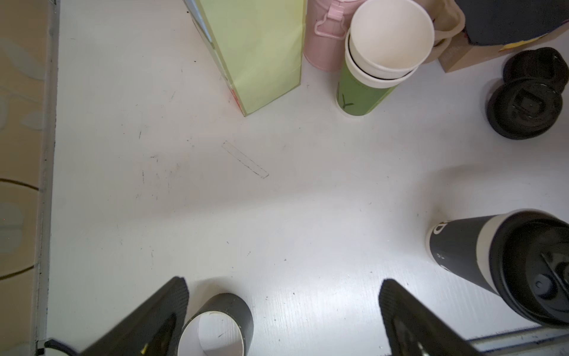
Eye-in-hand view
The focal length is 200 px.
Vertical direction in the photo, the tape roll @ <215, 327> to the light green paper bag @ <256, 52>: up.
The light green paper bag @ <256, 52> is out of line with the gripper, and to fix that it must be moved in the image to the right.
Best lateral move for the gripper to line up with the tape roll @ <215, 327>: left.
